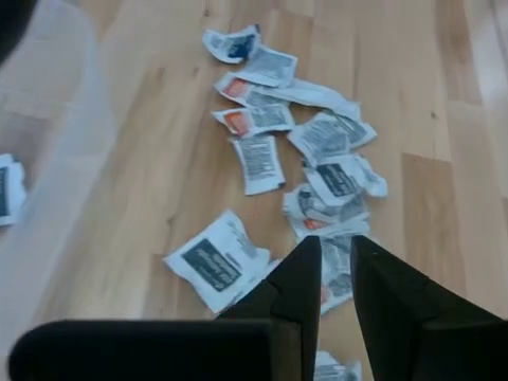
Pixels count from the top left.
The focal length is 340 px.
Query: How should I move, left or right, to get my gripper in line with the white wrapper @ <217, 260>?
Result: Left.
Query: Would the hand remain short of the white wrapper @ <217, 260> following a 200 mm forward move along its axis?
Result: No.
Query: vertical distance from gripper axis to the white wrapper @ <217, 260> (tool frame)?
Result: Down by 59 mm.
